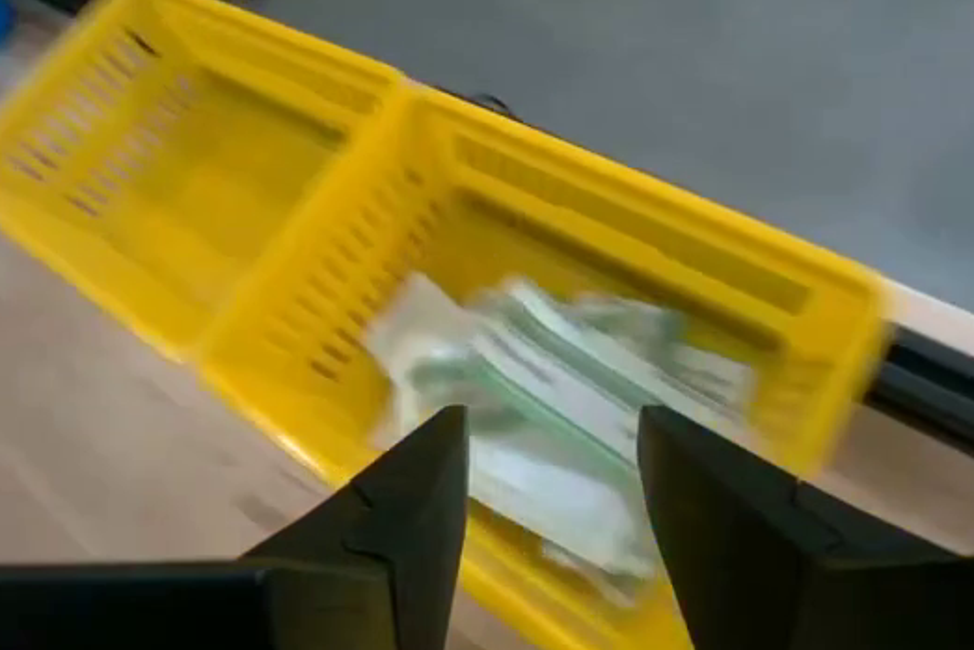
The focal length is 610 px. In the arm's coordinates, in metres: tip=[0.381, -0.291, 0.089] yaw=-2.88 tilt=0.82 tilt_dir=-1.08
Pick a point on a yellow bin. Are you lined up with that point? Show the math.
Yellow bin: pixel (144, 164)
Where the gripper would land if lowered straight down: (601, 494)
Error right in the picture ≈ -0.197 m
Error up in the picture ≈ 0.151 m
Picture right, in the arm's axes = (cos(yaw), sin(yaw)) = (cos(-2.88), sin(-2.88)) = (-0.966, -0.259)
Picture up, in the arm's axes = (-sin(yaw), cos(yaw)) = (0.259, -0.966)
Move = error right * picture right + error up * picture up = -0.197 * (-0.966, -0.259) + 0.151 * (0.259, -0.966) = (0.229, -0.095) m
New position = tip + move = (0.381, -0.291) + (0.229, -0.095) = (0.610, -0.386) m
Length of the move = sqrt(0.229^2 + (-0.095)^2) = 0.248 m
Lined up (within 0.02 m)? 0.248 >= 0.02, so no
